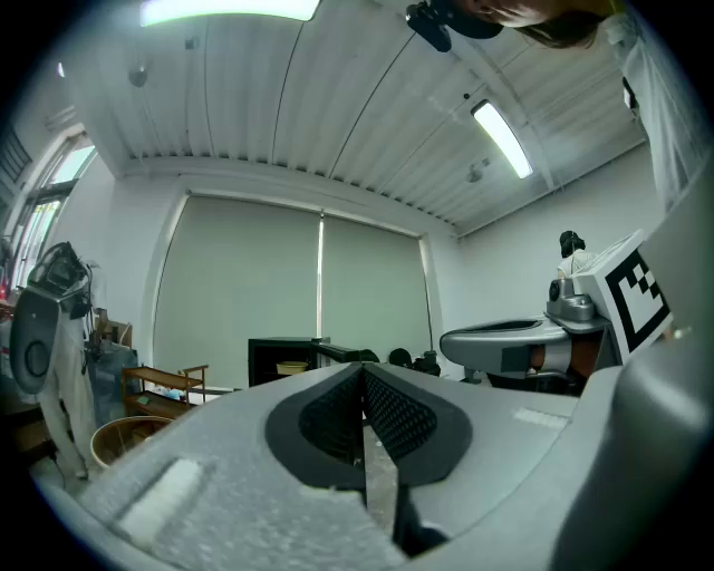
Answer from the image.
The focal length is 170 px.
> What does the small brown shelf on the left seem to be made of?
wood, it seems
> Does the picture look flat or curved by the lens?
curved, like a fisheye
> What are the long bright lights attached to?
ceiling
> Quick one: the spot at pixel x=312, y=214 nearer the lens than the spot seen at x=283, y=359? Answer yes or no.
No.
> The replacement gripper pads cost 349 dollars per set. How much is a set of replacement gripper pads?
349 dollars
